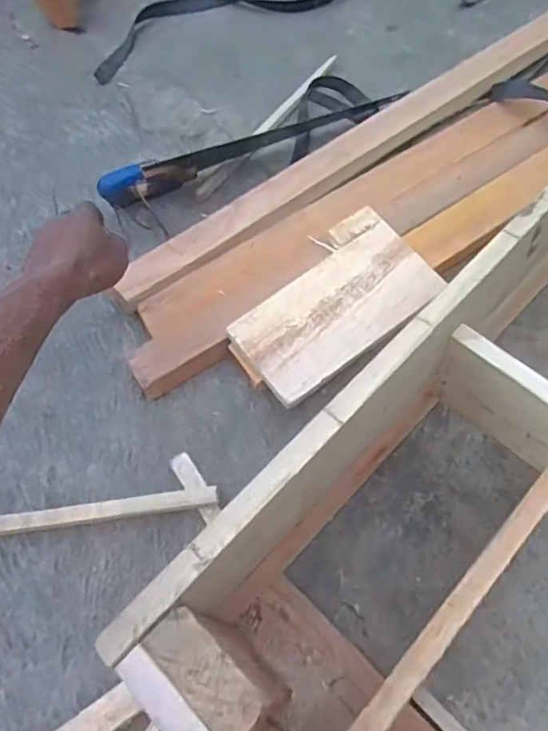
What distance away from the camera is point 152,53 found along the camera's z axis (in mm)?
1001

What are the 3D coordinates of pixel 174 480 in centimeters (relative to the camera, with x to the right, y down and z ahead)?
(-10.4, 12.0, 62.2)

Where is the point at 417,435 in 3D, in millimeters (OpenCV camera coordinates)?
(159, 77, 638)

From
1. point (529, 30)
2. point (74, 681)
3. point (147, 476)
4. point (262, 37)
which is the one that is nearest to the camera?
point (74, 681)

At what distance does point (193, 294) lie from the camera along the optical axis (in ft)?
2.323

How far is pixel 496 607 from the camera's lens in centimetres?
54.4

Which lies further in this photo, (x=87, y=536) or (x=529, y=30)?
(x=529, y=30)

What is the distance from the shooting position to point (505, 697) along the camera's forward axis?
0.516 meters

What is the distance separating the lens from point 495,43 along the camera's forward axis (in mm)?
906

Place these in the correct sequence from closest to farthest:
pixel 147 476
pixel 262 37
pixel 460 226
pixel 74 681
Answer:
pixel 74 681 → pixel 147 476 → pixel 460 226 → pixel 262 37

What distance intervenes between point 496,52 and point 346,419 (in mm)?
800

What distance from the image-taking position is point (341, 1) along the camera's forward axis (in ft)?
3.513

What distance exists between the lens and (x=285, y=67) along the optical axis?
0.958 meters

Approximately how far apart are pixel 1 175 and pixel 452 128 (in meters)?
0.691

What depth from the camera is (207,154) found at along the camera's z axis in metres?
0.789

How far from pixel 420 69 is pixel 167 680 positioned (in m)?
0.930

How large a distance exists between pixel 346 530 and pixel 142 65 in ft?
2.786

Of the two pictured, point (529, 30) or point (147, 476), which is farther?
point (529, 30)

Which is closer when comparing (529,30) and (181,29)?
(529,30)

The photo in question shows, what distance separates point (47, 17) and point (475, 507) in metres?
1.135

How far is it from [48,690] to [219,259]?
485 millimetres

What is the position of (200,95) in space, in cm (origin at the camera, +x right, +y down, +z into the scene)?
(-12.3, -45.2, 94.5)

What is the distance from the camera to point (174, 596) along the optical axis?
0.352 meters
